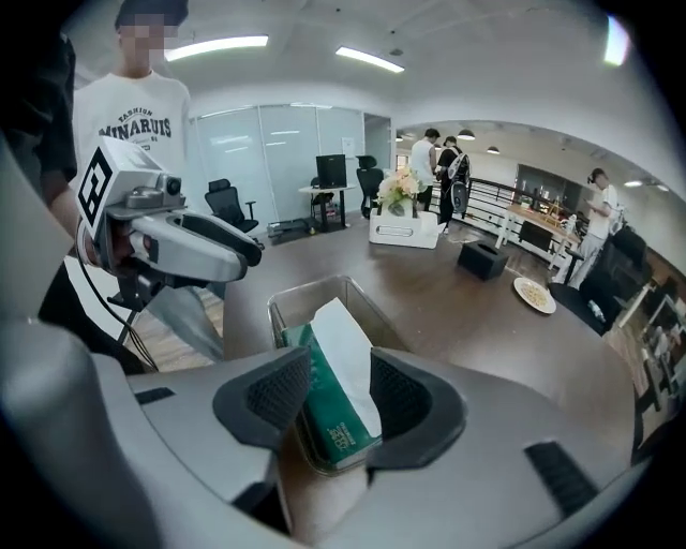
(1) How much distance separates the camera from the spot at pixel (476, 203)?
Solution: Approx. 286.8 centimetres
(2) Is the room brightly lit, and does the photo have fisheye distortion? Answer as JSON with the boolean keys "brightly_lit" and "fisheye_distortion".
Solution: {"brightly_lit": true, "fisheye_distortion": true}
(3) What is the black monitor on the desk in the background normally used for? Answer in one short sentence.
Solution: It is normally used to display images and text from a computer.
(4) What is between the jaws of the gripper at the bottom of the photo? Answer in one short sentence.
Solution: A green pack with a white tissue sticking out is between the jaws.
